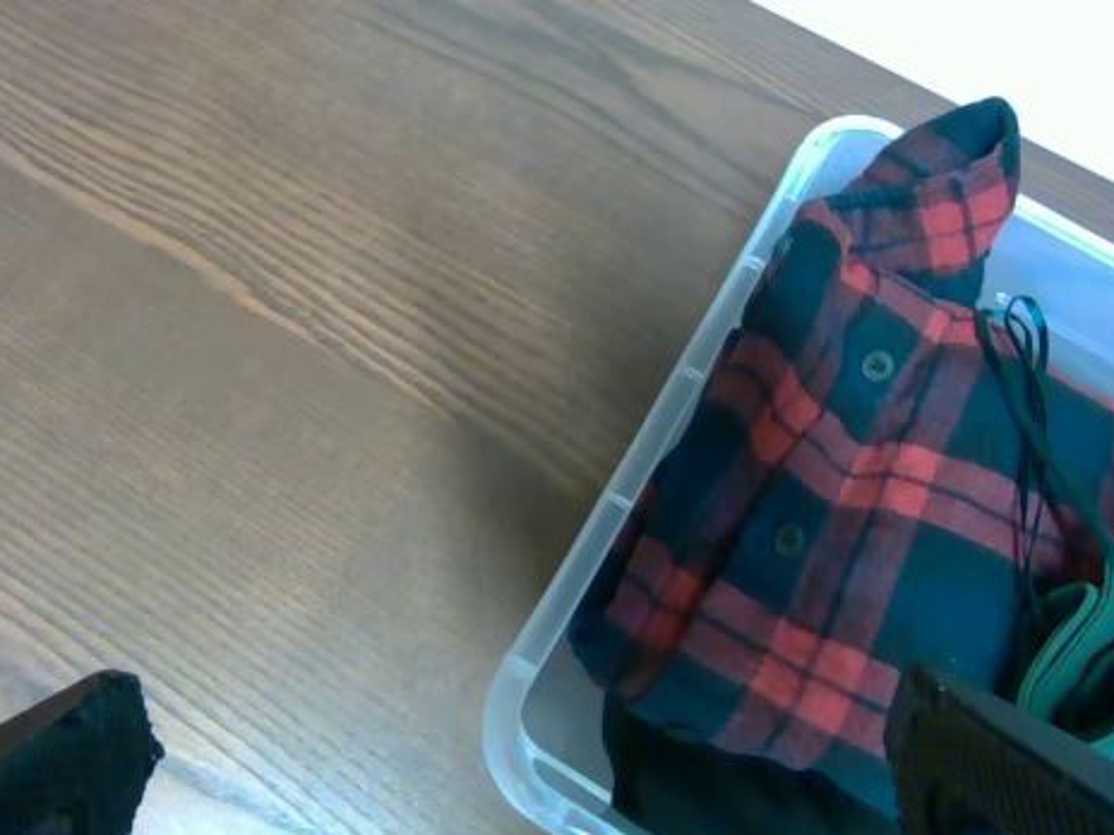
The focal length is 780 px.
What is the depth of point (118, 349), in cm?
37.7
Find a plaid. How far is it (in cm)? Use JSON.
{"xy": [807, 567], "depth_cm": 24.8}
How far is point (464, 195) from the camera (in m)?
0.43
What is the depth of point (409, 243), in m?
0.41
